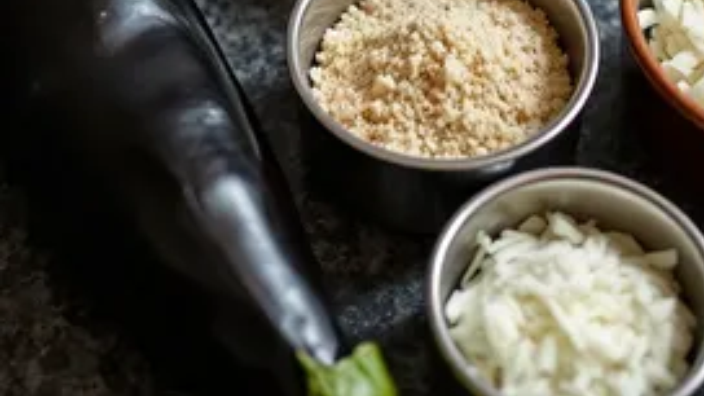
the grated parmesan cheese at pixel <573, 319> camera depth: 75.2 centimetres
